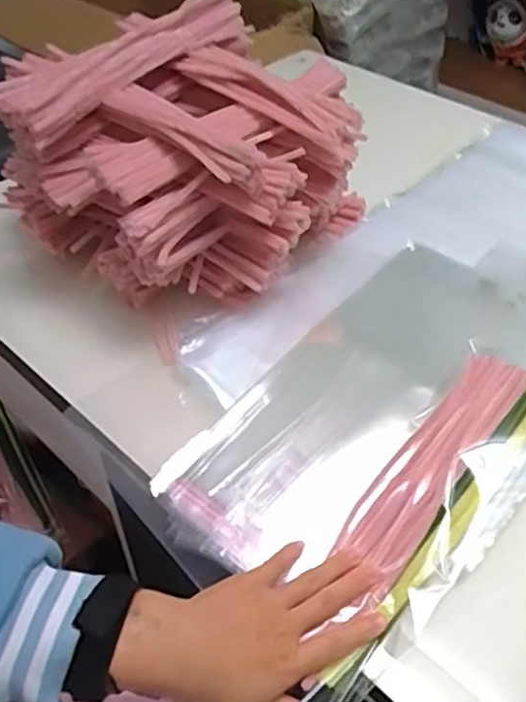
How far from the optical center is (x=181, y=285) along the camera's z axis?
0.678 meters

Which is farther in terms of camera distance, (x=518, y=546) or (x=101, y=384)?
(x=101, y=384)

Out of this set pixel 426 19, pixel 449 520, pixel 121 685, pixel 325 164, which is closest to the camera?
pixel 121 685

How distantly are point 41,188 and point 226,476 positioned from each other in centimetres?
32.5

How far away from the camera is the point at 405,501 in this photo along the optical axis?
49.9cm

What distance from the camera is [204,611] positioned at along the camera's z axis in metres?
0.406

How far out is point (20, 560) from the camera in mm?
372

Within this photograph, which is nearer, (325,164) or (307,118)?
(307,118)

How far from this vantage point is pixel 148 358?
0.627m

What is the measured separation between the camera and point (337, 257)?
2.376 feet

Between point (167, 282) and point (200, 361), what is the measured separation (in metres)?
0.083

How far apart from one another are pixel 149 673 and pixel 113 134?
0.478 m

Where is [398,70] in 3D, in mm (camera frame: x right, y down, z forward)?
(377, -781, 1818)

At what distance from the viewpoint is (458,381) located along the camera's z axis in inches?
22.15

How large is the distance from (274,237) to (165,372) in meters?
0.158

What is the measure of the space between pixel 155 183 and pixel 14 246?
0.310 metres

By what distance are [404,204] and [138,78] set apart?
341mm

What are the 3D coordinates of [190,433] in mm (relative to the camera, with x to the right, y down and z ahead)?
(-63, 72, 580)

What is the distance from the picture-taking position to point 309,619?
17.37 inches

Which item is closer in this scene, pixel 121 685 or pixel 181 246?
pixel 121 685

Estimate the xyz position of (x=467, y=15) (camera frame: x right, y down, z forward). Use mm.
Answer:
(715, -1176, 2283)

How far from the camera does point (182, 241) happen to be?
59.0cm

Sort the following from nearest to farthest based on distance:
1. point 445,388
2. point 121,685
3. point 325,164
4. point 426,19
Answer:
point 121,685 → point 445,388 → point 325,164 → point 426,19
